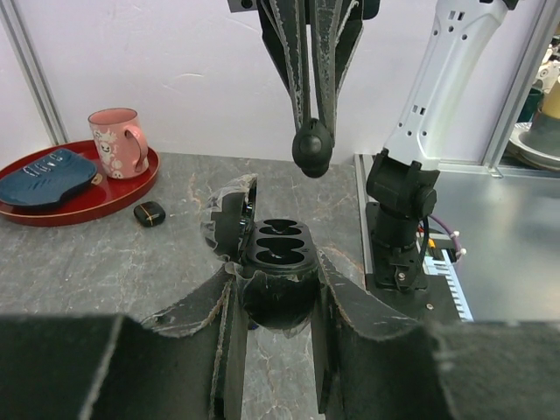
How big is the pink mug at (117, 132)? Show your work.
True span: about 13.6 cm
Edges: (110, 108), (132, 177)
Apparent span = sqrt((132 - 110)^2 + (177 - 108)^2) = 72 px
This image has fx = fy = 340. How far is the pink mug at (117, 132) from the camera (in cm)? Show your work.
Distance from the camera = focal length * true span / apparent span = 340 * 13.6 / 72 = 64.2 cm
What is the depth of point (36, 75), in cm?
75.8
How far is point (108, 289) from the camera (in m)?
0.457
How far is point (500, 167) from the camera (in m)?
0.745
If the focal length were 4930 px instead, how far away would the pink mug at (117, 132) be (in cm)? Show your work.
Distance from the camera = focal length * true span / apparent span = 4930 * 13.6 / 72 = 931.2 cm
